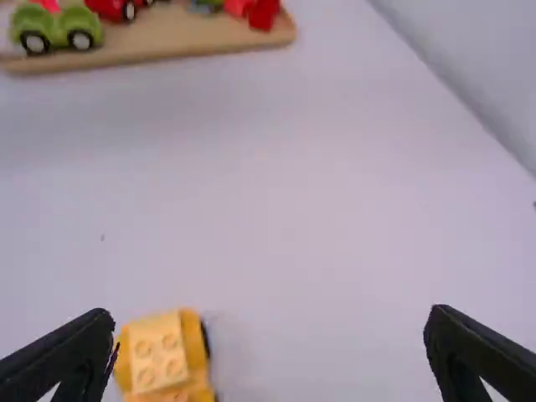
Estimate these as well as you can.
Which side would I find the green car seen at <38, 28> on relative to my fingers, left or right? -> Left
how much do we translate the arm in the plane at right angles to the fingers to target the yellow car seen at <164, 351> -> Left 3in / down 4in
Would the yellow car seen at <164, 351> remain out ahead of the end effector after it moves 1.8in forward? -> Yes
